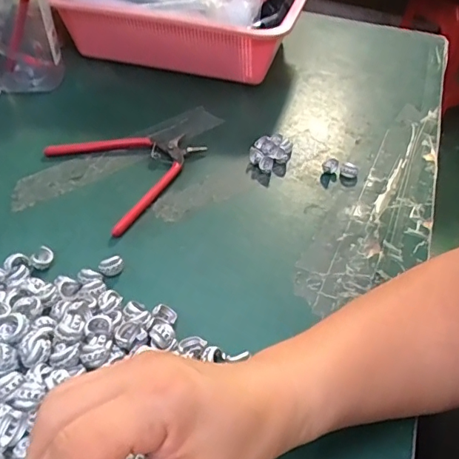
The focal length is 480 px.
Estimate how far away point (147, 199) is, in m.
0.457
